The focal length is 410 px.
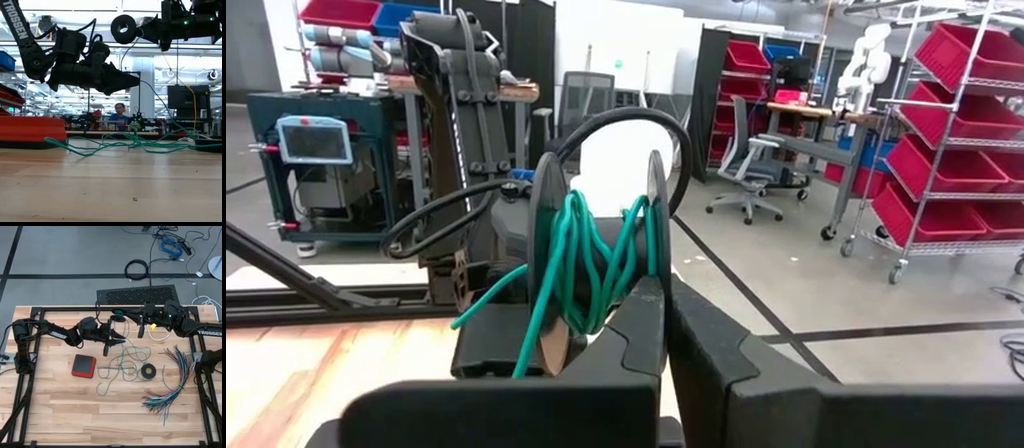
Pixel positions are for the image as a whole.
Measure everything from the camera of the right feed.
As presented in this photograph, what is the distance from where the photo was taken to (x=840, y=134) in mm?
3406

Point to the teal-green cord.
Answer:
(587, 269)

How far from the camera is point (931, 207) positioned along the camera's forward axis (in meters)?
2.60

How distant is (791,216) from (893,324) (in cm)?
177.6

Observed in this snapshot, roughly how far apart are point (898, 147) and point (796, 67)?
1854 mm

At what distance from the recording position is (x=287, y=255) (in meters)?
2.19

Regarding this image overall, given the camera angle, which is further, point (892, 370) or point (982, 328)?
point (982, 328)

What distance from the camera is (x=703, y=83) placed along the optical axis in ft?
14.36

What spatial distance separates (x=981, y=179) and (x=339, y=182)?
3755mm

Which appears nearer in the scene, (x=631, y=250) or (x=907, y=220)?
(x=631, y=250)

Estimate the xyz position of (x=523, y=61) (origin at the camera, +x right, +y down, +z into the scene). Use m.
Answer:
(-0.965, -1.535, 3.733)

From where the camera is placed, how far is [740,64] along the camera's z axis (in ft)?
13.76

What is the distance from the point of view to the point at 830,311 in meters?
2.19

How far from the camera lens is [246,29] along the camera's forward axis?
397.3cm

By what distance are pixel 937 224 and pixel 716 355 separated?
3.21 metres

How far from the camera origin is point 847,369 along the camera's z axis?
1.74 meters

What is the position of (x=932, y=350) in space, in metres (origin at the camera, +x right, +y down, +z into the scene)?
(1.471, 0.600, 1.918)

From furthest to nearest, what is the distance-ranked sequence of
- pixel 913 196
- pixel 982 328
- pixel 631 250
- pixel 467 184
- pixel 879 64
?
1. pixel 879 64
2. pixel 913 196
3. pixel 982 328
4. pixel 467 184
5. pixel 631 250
